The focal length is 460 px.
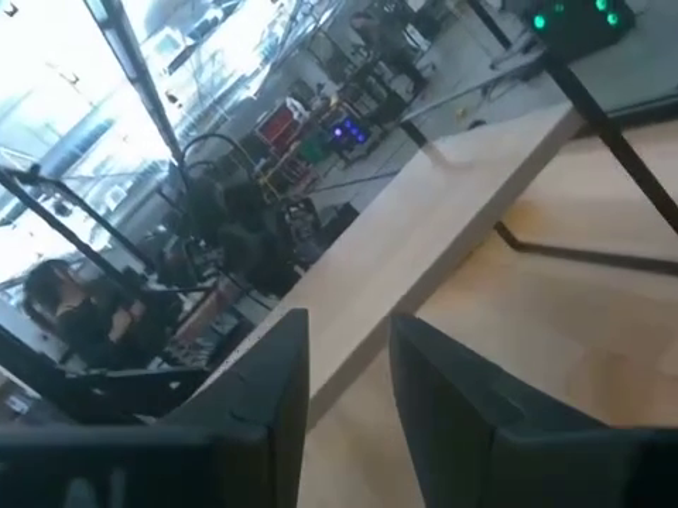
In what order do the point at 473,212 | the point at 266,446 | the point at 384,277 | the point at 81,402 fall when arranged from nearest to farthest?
the point at 266,446 < the point at 473,212 < the point at 384,277 < the point at 81,402

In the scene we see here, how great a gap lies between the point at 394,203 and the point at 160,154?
4.191 m

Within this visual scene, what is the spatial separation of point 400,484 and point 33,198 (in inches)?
83.26

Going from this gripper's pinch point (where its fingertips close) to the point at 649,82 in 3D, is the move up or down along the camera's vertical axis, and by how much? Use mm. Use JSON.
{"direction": "up", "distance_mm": 963}

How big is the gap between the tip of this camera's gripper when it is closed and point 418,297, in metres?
0.142

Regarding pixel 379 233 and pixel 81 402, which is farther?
pixel 81 402

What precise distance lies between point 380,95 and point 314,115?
2.214ft

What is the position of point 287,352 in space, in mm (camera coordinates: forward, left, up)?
(79, 9, -17)

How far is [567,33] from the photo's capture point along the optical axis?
3477 millimetres

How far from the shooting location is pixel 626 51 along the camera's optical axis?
308.6 centimetres

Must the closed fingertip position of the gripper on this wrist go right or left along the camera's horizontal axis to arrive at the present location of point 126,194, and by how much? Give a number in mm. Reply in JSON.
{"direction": "left", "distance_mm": 1952}

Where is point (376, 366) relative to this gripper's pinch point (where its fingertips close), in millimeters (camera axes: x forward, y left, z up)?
(419, -37, -110)

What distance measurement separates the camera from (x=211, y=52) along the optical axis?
4115 mm

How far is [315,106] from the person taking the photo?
434.7 cm

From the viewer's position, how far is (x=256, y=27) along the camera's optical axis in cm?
416.3

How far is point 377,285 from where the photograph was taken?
0.933ft

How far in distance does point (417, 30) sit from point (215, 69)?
1.945 m

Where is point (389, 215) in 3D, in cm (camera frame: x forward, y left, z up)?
(37.6, -4.0, 3.2)

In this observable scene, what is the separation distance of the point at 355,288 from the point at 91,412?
0.624 metres

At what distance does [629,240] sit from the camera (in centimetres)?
36.5

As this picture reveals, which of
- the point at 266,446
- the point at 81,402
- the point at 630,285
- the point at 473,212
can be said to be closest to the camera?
the point at 266,446

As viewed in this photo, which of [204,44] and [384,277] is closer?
[384,277]

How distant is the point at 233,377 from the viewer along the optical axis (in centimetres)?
6.8

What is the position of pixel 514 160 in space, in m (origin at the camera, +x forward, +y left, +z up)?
(0.263, -0.099, 0.053)

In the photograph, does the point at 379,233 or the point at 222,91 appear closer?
the point at 379,233

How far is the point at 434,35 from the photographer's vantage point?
14.514 ft
